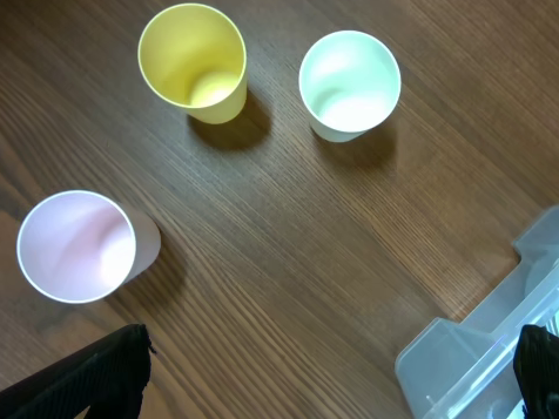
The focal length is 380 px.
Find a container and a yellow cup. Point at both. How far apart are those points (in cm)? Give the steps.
Container: pixel (435, 364), depth ~ 31.9 cm
Yellow cup: pixel (192, 48), depth ~ 31.6 cm
Gap across the image ~ 33.3 cm
Depth gap = 31.9 - 31.6 = 0.3 cm
Straight-line distance = sqrt(gap across the image**2 + depth gap**2) = sqrt(33.3**2 + 0.3**2) = 33.3 cm
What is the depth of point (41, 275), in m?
0.26
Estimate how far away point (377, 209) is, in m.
0.36
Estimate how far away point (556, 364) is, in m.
0.08
